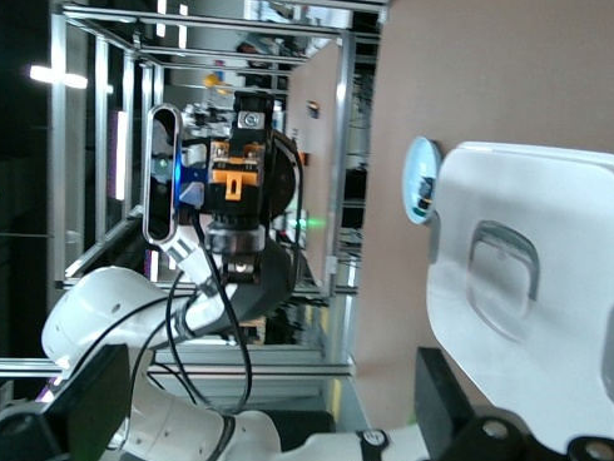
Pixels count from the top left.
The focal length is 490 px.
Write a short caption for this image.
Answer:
Sideways view of a robot arm at a workstation
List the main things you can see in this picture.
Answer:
robot arm, black cables, metal frame, white plastic container, small light-blue round item, brown surface
I want to know how far the point seen at column 233, row 177 is from the camera. Answer in cm.
Answer:
I'd say 35.9 cm.
Where do I need to move, side to side and up and down, to be pointing at the point seen at column 233, row 177 (cm)?
Answer:
Move the gripper 4.3 cm to the left and 4.0 cm up.
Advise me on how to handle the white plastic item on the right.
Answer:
Approach it slowly and grip it by its raised handle-like part or its rim, keeping it level as you lift.
